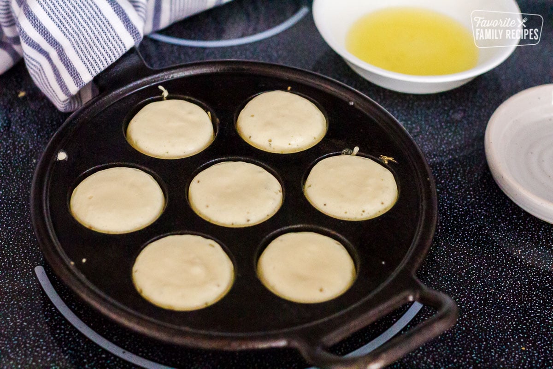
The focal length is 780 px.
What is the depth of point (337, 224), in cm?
44.9
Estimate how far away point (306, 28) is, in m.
0.64
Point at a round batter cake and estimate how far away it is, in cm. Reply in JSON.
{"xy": [183, 272], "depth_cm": 42.6}
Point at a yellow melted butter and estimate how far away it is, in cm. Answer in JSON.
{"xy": [413, 41], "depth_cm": 58.6}
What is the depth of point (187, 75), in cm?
51.7
